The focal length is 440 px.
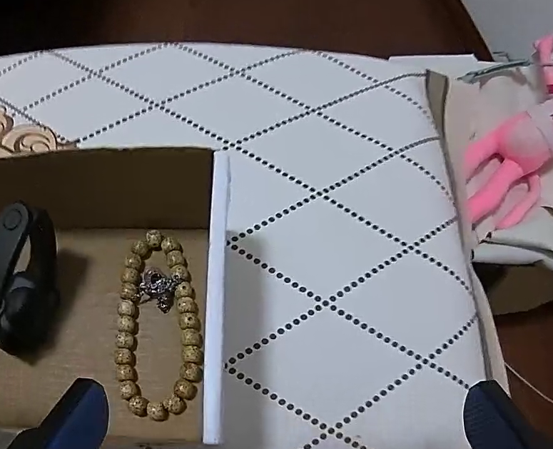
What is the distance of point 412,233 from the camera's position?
253mm

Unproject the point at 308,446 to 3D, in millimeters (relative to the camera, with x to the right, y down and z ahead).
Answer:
(15, 107, 193)

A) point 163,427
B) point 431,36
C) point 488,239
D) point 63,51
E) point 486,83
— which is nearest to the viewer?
point 163,427

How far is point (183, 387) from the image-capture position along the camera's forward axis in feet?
0.64

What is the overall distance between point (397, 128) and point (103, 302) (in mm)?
216

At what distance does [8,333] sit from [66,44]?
3.222ft

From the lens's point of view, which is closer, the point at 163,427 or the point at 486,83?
the point at 163,427

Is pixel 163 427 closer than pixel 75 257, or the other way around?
pixel 163 427

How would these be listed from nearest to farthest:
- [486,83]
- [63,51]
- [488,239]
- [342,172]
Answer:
1. [342,172]
2. [63,51]
3. [488,239]
4. [486,83]

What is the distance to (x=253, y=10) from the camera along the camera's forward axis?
1032 mm

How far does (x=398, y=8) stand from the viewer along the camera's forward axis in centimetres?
110.9

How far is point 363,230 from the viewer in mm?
251

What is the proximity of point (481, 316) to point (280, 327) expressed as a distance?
0.468 ft

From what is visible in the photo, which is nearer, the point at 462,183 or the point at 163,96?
the point at 163,96

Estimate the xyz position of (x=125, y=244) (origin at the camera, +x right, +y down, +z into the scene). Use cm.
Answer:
(-8.2, 1.0, 23.1)

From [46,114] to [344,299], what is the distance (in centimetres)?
23.4

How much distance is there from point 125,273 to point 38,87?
17.6 centimetres

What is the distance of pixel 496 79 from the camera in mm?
670

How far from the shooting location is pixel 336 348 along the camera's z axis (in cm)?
21.7

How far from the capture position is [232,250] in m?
0.24

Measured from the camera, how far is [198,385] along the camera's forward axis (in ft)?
0.65

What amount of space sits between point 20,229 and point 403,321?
7.77 inches

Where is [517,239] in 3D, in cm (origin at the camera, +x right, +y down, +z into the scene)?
(29.6, 1.4, 48.5)
